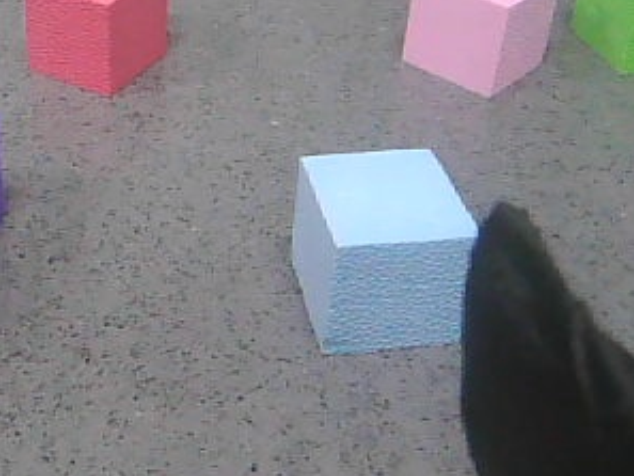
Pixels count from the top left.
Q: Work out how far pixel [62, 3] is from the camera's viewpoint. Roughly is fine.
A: approximately 56cm
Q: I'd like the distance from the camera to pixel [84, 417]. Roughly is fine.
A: approximately 41cm
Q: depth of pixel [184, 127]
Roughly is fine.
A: approximately 57cm
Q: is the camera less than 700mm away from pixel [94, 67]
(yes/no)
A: yes
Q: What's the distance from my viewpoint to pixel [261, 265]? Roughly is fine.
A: approximately 49cm
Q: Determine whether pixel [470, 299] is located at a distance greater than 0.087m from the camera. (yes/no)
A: yes
